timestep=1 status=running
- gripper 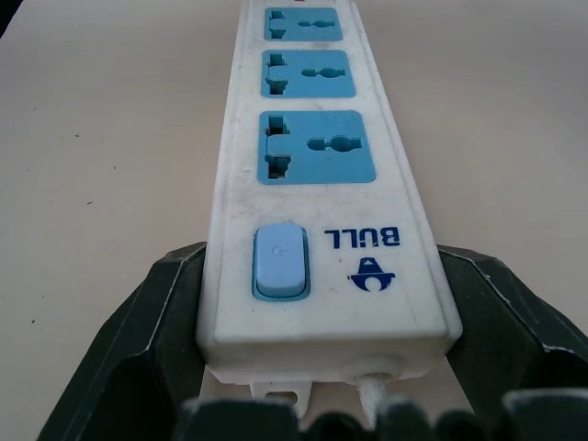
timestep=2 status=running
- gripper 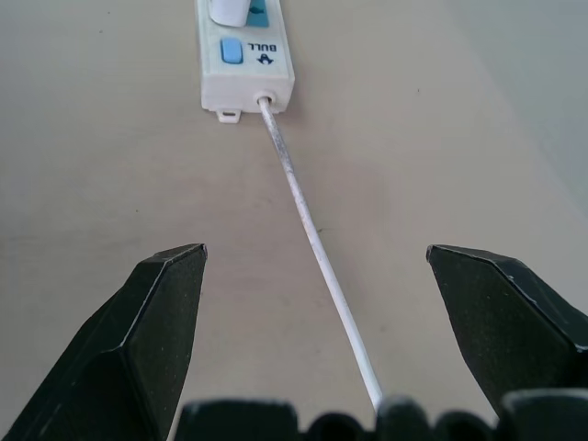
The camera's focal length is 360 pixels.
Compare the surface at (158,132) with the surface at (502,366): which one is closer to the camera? surface at (502,366)
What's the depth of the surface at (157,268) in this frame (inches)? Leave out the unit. 2.9
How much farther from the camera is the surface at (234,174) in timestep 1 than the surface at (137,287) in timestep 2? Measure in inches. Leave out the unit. 1.1
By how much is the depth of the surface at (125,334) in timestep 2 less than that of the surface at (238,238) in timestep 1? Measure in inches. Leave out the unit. 0.9
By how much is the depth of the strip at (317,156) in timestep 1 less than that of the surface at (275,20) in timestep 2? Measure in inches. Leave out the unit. 5.9
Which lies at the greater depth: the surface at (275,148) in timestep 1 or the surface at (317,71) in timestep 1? surface at (317,71) in timestep 1
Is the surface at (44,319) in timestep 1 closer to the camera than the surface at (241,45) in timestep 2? yes
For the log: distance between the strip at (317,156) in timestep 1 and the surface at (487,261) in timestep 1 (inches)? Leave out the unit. 2.0
